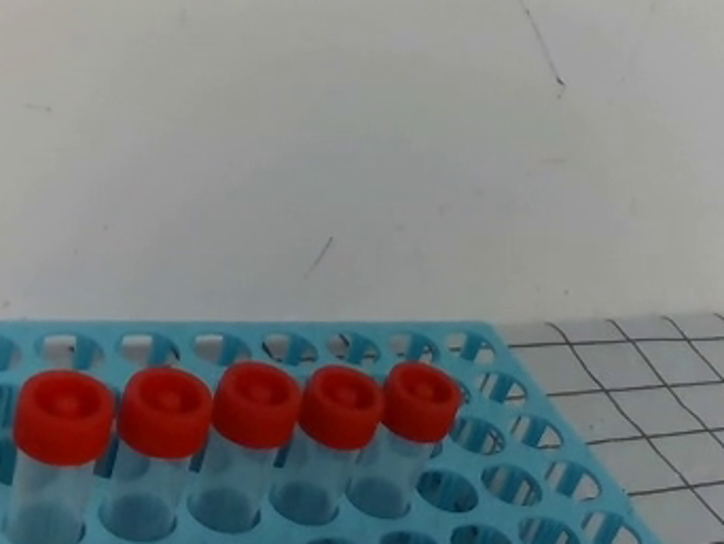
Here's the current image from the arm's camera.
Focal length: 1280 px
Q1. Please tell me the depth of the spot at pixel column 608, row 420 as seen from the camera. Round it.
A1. Approximately 0.69 meters

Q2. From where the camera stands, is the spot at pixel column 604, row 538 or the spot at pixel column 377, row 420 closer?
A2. The spot at pixel column 377, row 420

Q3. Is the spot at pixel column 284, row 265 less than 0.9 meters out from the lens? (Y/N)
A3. Y

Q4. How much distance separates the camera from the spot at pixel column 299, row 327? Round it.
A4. Approximately 0.61 meters

